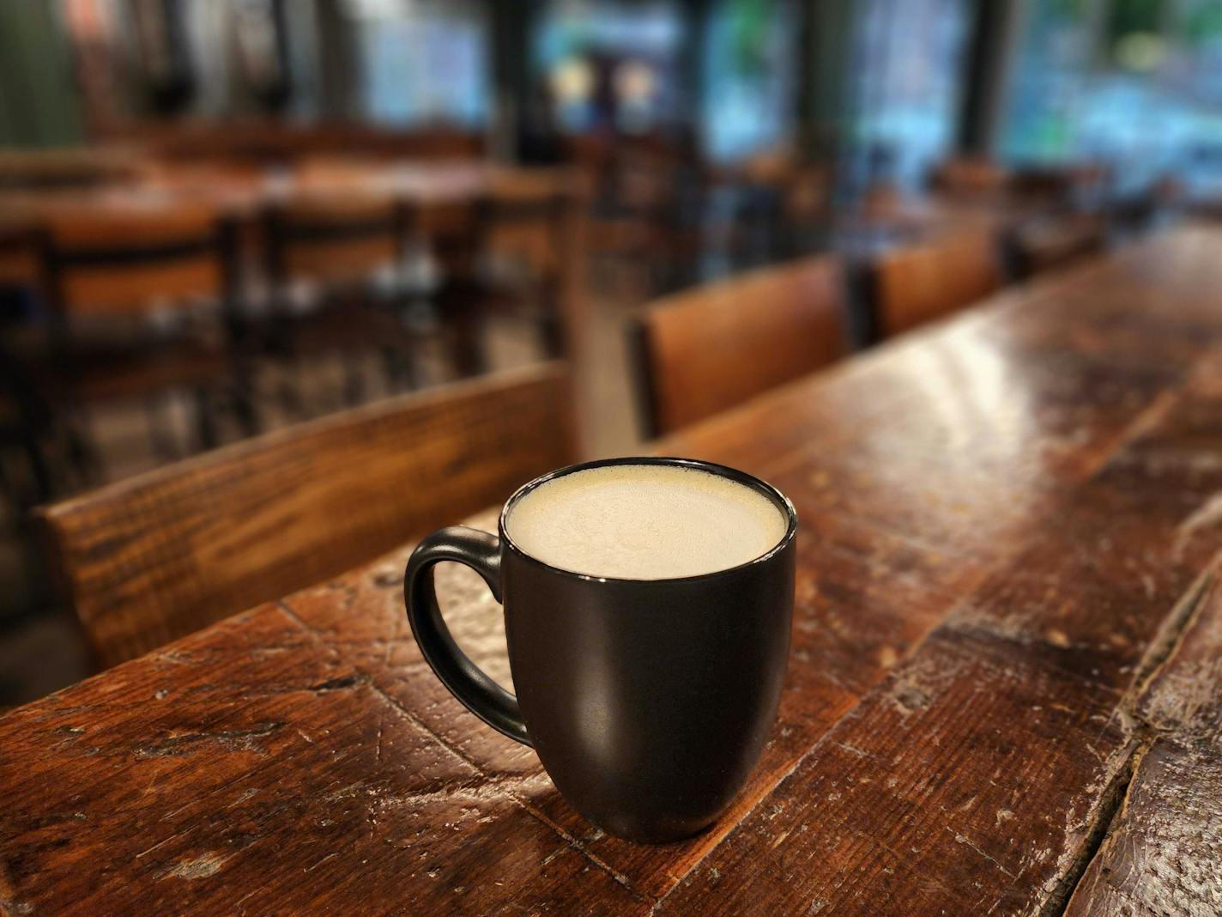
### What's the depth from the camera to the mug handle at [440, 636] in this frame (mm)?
It's about 392 mm away.

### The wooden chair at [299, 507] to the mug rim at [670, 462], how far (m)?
I'd say 0.314 m.

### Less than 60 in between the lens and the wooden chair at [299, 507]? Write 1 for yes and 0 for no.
1

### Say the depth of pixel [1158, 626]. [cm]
Around 53.0 cm.

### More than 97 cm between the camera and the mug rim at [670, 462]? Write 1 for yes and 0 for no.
0

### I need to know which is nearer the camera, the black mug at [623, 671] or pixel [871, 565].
The black mug at [623, 671] is closer.

